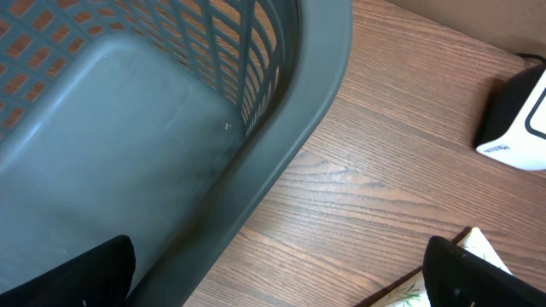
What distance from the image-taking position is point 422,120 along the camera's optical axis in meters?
0.395

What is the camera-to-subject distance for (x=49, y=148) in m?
0.341

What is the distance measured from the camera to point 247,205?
0.085 meters

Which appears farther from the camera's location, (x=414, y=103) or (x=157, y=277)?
(x=414, y=103)

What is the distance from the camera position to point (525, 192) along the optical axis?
39.5cm

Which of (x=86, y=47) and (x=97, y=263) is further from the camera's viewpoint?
(x=86, y=47)

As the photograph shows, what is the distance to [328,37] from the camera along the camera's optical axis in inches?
3.59

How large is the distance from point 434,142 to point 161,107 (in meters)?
0.378

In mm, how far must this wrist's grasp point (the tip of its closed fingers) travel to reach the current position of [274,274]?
294

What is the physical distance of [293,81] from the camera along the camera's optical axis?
8.9 cm

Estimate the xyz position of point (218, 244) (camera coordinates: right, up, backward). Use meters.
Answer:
(-0.017, -0.027, -0.084)

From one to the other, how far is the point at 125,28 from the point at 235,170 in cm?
35.2

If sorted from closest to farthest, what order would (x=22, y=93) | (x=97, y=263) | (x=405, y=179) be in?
(x=97, y=263) < (x=22, y=93) < (x=405, y=179)

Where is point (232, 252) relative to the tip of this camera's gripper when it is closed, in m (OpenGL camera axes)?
(-0.056, -0.095, -0.265)

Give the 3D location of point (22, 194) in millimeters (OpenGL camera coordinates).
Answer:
(-307, -49, -332)

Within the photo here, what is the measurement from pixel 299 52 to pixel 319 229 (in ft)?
1.034

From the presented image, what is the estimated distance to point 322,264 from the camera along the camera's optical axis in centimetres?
36.7

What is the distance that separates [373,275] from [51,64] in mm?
478

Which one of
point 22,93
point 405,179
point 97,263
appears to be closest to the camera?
point 97,263

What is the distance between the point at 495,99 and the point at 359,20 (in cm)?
23.2

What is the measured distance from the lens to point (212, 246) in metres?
0.083

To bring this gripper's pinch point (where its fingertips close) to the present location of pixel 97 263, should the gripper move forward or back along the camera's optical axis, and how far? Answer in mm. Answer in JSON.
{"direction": "back", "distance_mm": 18}

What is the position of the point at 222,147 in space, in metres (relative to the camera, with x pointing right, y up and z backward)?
(-0.070, 0.008, -0.360)

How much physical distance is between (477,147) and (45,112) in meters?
0.576

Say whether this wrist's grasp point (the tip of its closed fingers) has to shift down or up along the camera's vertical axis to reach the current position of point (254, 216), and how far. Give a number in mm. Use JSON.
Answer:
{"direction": "down", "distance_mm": 48}

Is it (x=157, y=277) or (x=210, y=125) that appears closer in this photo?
(x=157, y=277)

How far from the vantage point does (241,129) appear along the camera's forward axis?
1.191ft
